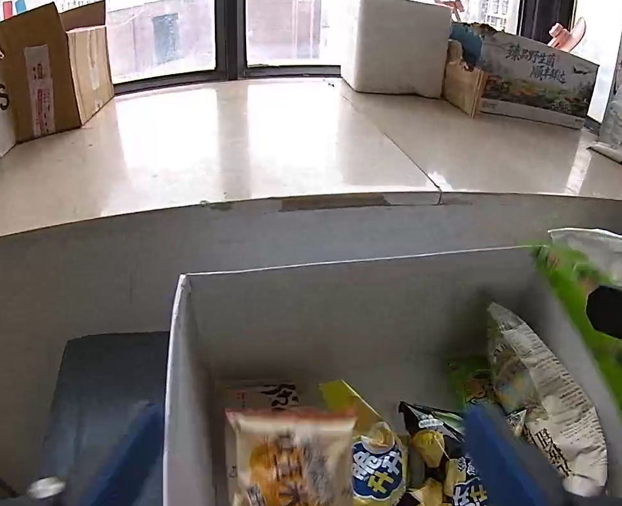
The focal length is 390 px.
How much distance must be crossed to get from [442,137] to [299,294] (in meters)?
0.316

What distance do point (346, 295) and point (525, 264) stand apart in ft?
0.507

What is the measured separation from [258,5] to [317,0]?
122mm

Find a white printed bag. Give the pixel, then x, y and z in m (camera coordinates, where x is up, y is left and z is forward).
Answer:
(546, 395), at (-0.101, -0.175, 0.239)

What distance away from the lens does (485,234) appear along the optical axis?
0.365 metres

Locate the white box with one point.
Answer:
(189, 426)

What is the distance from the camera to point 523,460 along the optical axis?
0.264 feet

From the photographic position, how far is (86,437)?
259mm

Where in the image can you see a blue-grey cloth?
(99, 382)

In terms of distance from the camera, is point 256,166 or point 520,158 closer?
point 256,166

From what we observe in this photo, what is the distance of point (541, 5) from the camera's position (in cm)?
69.6

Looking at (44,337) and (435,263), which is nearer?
(435,263)

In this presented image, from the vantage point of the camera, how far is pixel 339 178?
34.4 cm

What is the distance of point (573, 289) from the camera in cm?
25.6

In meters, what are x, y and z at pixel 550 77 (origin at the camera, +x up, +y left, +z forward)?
(0.339, -0.439, 0.580)

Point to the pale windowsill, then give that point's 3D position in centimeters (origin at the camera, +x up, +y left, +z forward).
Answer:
(220, 151), at (10.8, 9.4, 39.6)

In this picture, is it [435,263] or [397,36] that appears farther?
[397,36]

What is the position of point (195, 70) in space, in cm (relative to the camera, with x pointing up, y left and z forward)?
(39.2, 24.2, 74.6)

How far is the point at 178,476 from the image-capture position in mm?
147

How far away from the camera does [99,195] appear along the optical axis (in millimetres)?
321

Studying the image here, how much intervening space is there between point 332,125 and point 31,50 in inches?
18.58

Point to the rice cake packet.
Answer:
(291, 498)
